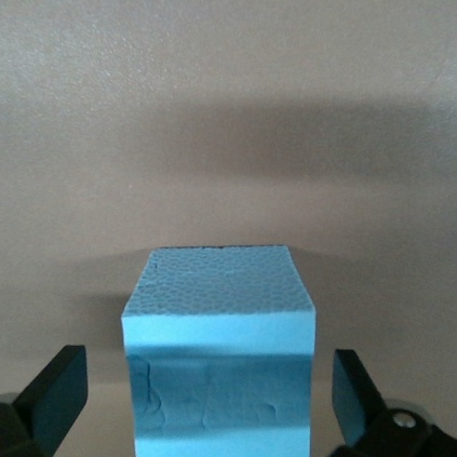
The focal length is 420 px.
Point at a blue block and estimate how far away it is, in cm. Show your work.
Pixel: (217, 318)
Edge pixels: (127, 360), (312, 356)
Span in the image = √((312 - 127)² + (360 - 356)²) = 185 px
Actual span ≈ 5.4 cm
Depth = focal length × actual span / span in the image = 420 × 5.4 / 185 = 12.3 cm
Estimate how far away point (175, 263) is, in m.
0.160
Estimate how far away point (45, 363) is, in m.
0.189
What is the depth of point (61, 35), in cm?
15.6
